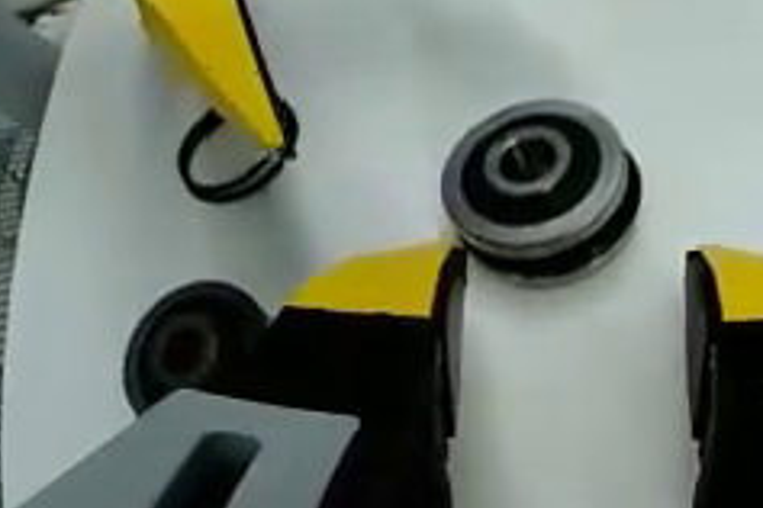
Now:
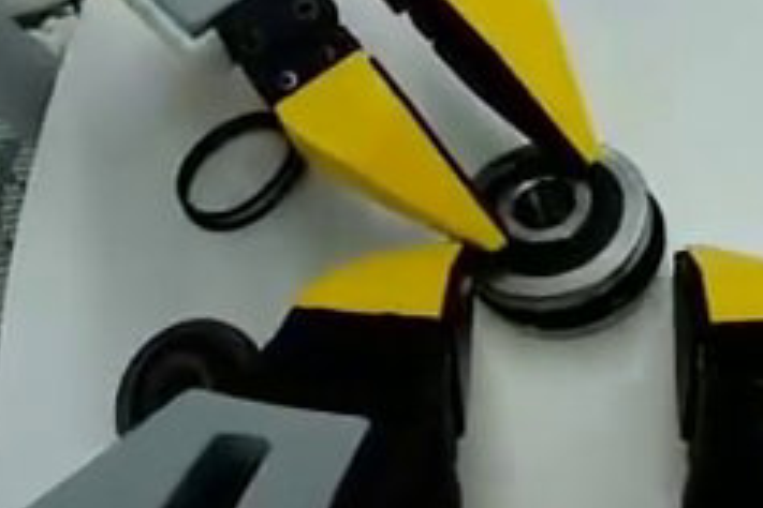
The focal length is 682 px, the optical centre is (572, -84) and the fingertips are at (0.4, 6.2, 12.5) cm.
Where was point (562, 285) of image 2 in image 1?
[543, 233]
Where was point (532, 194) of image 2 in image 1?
[516, 151]
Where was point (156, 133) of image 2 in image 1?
[156, 110]
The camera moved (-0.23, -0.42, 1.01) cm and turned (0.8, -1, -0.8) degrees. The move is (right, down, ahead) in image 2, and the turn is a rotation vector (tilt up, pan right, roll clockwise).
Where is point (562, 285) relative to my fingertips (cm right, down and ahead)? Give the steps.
Match in image 1: (543, 233)
Lens distortion: too large to triangulate
Depth ≈ 11.3 cm
Right of the camera ≈ -0.2 cm
Down from the camera ≈ 6.8 cm
Offset = (right, down, depth) - fingertips = (-0.2, 6.8, 11.3) - (0.4, 6.2, 12.5) = (-0.6, 0.6, -1.2) cm
If I closed now, would that point be between the fingertips? yes
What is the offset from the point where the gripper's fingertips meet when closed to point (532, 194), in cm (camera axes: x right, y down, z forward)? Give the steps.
Match in image 1: (516, 151)
Lens distortion: too large to triangulate
Depth ≈ 13.1 cm
Right of the camera ≈ -0.8 cm
Down from the camera ≈ 5.7 cm
Offset = (right, down, depth) - fingertips = (-0.8, 5.7, 13.1) - (0.4, 6.2, 12.5) = (-1.2, -0.5, 0.6) cm
If I closed now, would that point be between the fingertips? maybe
